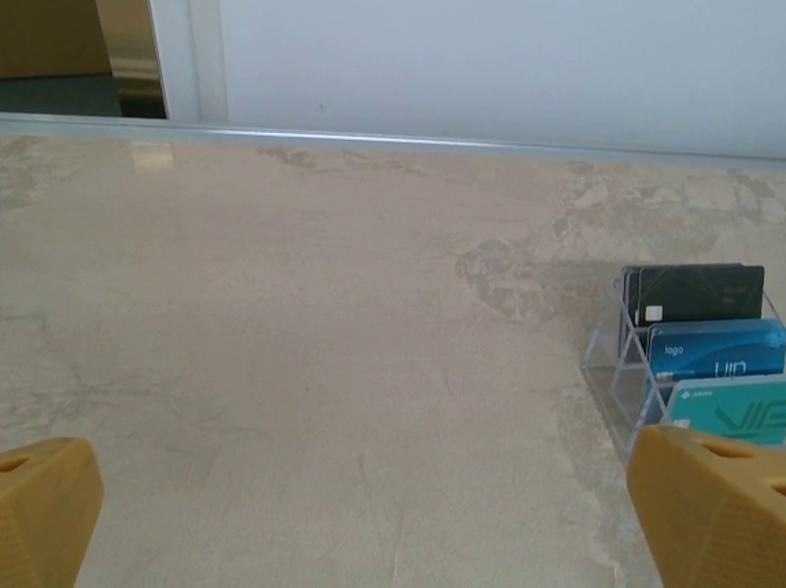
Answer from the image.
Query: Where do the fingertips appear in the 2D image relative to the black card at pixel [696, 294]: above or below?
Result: In the 2D image, the fingertips are below the black card at pixel [696, 294].
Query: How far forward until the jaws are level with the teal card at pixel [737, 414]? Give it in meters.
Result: About 0.16 m along the axis.
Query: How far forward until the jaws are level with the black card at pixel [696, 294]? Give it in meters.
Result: About 0.21 m along the axis.
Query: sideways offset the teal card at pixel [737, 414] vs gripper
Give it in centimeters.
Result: My estimate is 22 cm right.
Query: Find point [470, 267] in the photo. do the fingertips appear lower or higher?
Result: The fingertips are lower in the photo.
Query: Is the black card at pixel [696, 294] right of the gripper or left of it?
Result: That's right.
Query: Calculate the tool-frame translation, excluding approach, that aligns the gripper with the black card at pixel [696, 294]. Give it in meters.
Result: You'd move 0.21 m right and 0.09 m down.
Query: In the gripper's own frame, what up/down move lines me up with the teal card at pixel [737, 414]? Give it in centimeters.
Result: Move the gripper 14 cm down.
